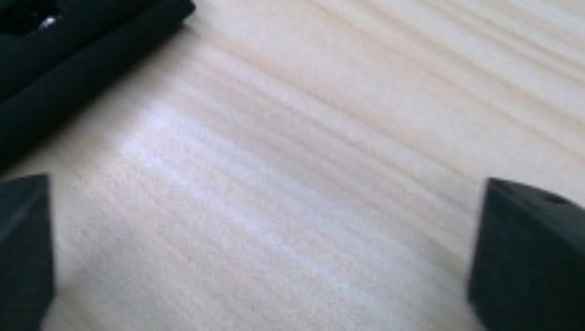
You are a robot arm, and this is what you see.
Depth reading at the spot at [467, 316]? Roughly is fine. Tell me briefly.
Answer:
About 111 millimeters.
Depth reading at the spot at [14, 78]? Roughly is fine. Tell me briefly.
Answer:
About 113 millimeters.
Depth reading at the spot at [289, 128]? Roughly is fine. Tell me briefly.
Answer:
About 126 millimeters.
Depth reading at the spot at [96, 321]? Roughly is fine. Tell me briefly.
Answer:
About 100 millimeters.
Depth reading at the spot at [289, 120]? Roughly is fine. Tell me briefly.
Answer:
About 127 millimeters.
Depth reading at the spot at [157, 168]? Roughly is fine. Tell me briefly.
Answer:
About 117 millimeters.
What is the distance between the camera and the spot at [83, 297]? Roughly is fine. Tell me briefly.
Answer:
It's about 101 millimeters away.
